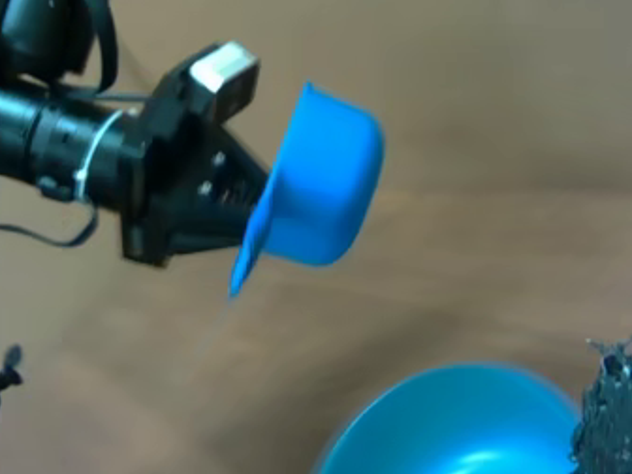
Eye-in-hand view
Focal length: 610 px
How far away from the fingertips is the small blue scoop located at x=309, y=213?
Around 18.9 centimeters
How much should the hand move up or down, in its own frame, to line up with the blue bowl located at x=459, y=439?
Down 24.0 centimeters
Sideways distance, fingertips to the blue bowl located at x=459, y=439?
Right 9.9 centimeters
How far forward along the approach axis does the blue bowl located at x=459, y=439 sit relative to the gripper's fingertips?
Around 19.9 centimeters
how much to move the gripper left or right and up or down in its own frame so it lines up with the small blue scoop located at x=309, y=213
Right 0.4 centimeters / down 6.8 centimeters
